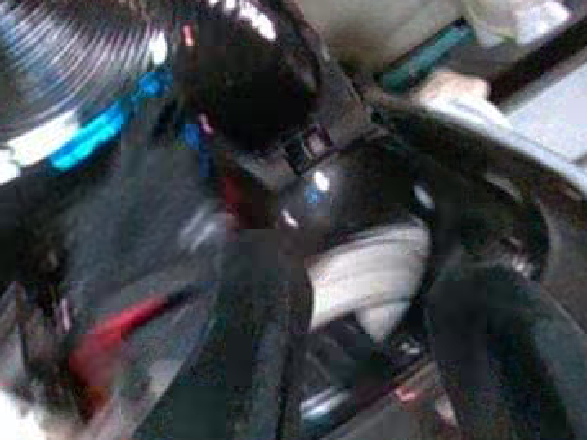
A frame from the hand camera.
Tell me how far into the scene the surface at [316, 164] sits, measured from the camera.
The surface at [316, 164] sits about 0.728 m away.
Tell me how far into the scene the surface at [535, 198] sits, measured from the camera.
The surface at [535, 198] sits about 0.418 m away.
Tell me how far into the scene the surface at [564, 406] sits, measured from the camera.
The surface at [564, 406] sits about 0.063 m away.
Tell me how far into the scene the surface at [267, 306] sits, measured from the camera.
The surface at [267, 306] sits about 0.078 m away.
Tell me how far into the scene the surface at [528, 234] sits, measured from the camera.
The surface at [528, 234] sits about 0.411 m away.
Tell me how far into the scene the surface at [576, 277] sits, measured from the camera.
The surface at [576, 277] sits about 0.361 m away.
